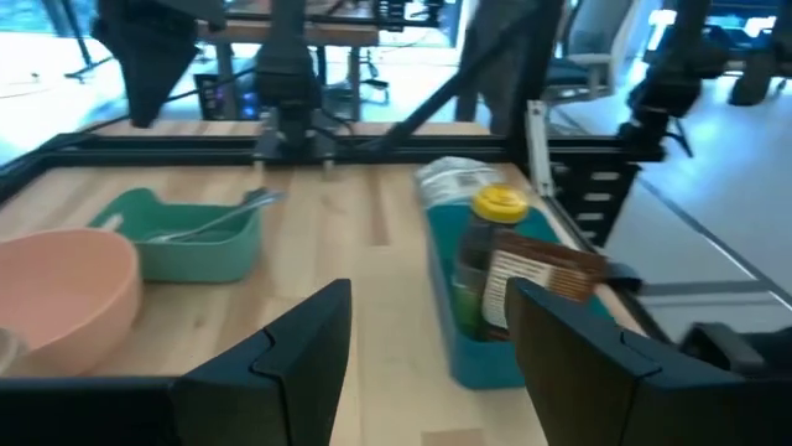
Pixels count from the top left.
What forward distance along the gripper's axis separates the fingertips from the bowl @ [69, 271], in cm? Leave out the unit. 22.3
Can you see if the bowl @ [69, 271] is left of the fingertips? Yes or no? yes
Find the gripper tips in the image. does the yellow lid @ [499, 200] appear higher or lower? higher
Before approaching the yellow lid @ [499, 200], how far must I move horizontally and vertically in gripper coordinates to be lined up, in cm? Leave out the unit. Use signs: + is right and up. (+7.8, -4.4)
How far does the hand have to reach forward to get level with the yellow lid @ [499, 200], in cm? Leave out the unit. 24.7
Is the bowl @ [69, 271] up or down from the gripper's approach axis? down
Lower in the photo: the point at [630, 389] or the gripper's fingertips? the point at [630, 389]
